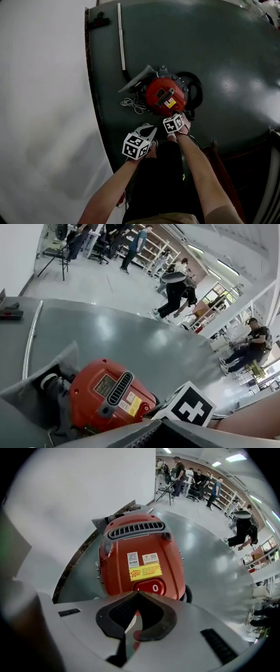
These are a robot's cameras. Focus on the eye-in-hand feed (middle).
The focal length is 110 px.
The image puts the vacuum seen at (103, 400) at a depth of 0.25 m.
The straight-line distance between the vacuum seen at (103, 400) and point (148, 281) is 5.39 m.
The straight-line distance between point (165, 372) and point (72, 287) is 2.01 m.
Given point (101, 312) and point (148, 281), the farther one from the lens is point (148, 281).
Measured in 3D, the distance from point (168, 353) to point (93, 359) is 0.86 m.
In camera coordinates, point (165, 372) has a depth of 1.07 m.
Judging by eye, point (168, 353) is 1.33 m from the camera.
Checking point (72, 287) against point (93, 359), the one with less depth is point (93, 359).
